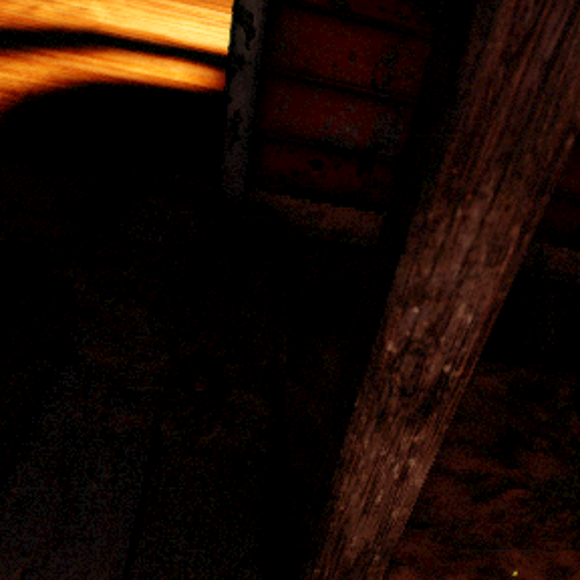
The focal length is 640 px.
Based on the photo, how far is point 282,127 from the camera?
2.57 metres

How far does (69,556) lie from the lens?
3.57 feet

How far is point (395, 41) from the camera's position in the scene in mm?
2444

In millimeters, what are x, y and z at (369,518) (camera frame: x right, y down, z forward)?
(127, 365, 963)

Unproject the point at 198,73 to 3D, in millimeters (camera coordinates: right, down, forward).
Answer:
(-477, -1107, 3880)

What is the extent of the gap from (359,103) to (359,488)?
1873 mm

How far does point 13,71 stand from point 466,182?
120 inches

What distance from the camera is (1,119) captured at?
9.27ft

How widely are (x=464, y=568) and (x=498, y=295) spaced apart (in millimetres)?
1551

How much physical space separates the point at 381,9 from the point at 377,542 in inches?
75.7

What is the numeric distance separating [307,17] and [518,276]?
1.42 m

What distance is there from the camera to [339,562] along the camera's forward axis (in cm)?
102

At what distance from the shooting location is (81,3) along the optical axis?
15.4ft

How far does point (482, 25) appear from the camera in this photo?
65 cm

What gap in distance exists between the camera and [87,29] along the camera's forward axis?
13.7 feet

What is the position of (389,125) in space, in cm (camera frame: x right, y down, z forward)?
(38, -57, 257)

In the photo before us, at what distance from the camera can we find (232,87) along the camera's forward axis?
239 centimetres
